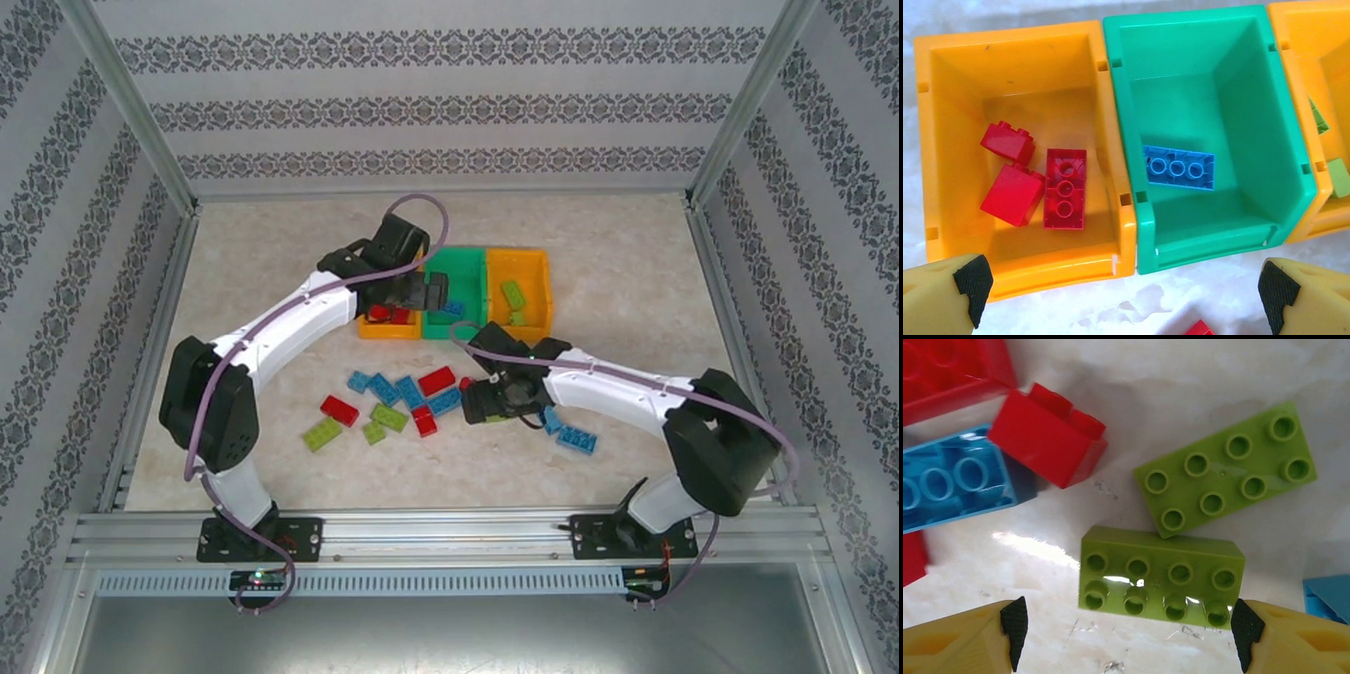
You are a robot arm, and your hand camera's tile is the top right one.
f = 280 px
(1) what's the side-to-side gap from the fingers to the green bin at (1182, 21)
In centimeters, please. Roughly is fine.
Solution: right: 4 cm
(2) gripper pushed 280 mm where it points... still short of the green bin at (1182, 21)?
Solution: no
